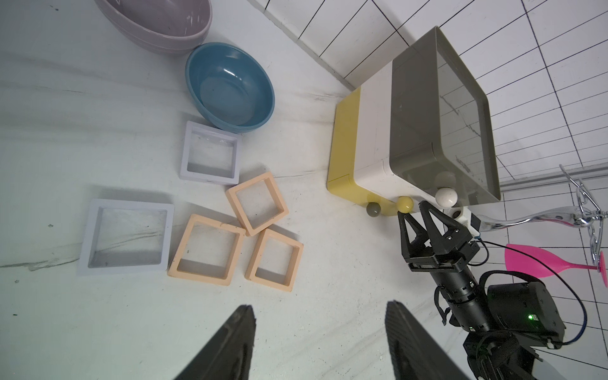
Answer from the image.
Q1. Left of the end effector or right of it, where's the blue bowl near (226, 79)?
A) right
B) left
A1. B

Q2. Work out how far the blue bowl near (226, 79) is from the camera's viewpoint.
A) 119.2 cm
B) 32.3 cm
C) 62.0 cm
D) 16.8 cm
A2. B

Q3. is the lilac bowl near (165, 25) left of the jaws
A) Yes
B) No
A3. A

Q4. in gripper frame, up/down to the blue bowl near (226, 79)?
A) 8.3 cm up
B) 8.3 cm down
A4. A

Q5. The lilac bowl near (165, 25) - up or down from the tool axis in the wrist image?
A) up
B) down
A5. A

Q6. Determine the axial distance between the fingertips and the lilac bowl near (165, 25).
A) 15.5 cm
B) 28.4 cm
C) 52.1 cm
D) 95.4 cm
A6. B

